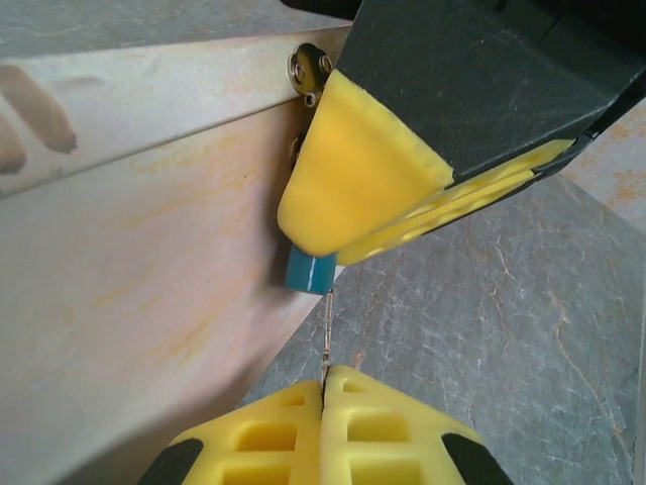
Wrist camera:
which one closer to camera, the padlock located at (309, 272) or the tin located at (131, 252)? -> the tin
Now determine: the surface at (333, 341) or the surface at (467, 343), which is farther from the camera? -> the surface at (467, 343)
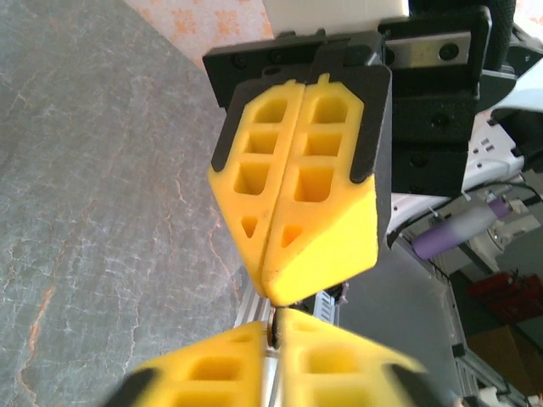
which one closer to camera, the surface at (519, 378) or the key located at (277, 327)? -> the key located at (277, 327)
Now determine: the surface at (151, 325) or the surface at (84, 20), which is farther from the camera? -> the surface at (84, 20)
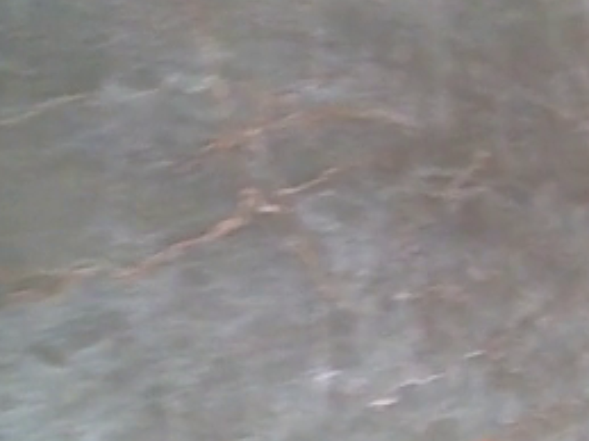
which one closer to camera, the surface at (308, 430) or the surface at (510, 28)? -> the surface at (308, 430)
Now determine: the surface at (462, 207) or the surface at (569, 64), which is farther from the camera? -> the surface at (569, 64)
